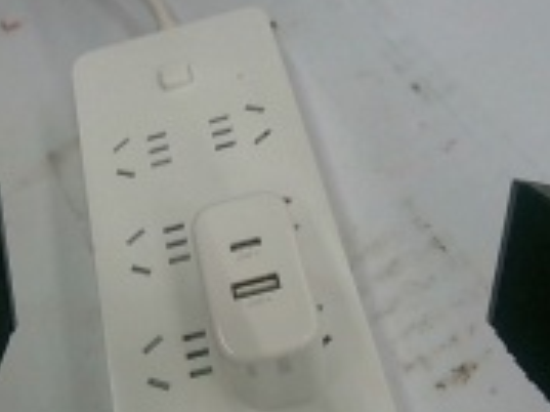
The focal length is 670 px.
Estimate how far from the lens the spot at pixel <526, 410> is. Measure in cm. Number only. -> 22.6
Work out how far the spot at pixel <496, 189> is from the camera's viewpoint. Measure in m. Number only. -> 0.269
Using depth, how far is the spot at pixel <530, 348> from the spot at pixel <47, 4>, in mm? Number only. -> 317
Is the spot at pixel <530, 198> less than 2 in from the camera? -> No.
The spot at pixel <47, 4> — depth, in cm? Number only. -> 34.9
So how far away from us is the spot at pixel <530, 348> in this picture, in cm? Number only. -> 10.5
